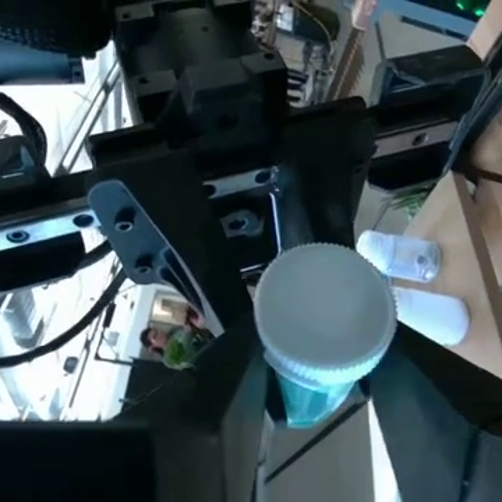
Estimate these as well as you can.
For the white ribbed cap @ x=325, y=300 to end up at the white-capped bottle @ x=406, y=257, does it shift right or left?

right

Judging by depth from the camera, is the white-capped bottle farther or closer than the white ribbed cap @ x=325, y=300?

farther

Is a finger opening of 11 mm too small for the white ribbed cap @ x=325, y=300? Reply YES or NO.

YES

